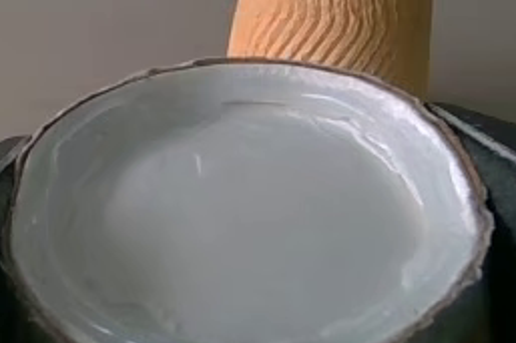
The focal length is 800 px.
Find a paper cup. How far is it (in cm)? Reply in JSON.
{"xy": [247, 239], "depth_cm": 7.7}
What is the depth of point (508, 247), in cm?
7.3
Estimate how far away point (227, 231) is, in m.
0.079
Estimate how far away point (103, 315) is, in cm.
6.9
